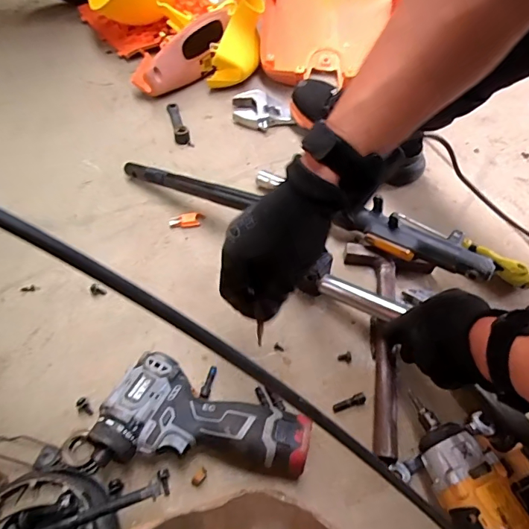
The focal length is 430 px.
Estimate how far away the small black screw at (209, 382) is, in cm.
48.0
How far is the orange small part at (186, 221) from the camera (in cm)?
63.6
